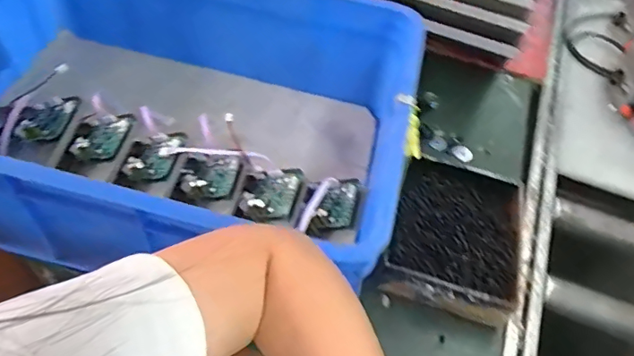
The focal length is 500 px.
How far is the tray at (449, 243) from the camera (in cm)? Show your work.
Edges: (478, 173), (439, 308)
Physical span ~ 19.1 cm
Apparent span = sqrt((478 - 439)**2 + (308 - 173)**2) = 141 px
Depth = focal length * physical span / apparent span = 500 * 19.1 / 141 = 67.7 cm
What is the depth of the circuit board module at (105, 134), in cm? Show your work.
Edges: (68, 151), (133, 116)
Physical span ~ 9.8 cm
Apparent span = sqrt((133 - 68)**2 + (151 - 116)**2) = 74 px
Depth = focal length * physical span / apparent span = 500 * 9.8 / 74 = 66.2 cm
